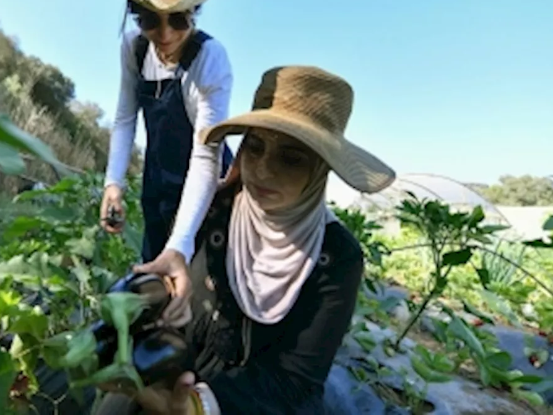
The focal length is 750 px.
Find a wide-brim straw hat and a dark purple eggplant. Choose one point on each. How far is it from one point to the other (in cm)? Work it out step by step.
Wide-brim straw hat: pixel (309, 122), depth ≈ 160.9 cm
Dark purple eggplant: pixel (149, 292), depth ≈ 124.7 cm
Gap in the image plane ≈ 44.7 cm
Depth gap = 160.9 - 124.7 = 36.2 cm
Total distance = sqrt(gap in the image plane^2 + depth gap^2) = sqrt(44.7^2 + 36.2^2) = 57.5 cm
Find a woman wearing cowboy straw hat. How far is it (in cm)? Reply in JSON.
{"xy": [168, 90], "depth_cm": 197.4}
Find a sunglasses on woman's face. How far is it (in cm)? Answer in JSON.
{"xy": [156, 21], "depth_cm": 187.5}
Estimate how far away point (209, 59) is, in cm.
189.6
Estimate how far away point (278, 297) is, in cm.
167.8
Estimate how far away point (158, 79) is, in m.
2.009
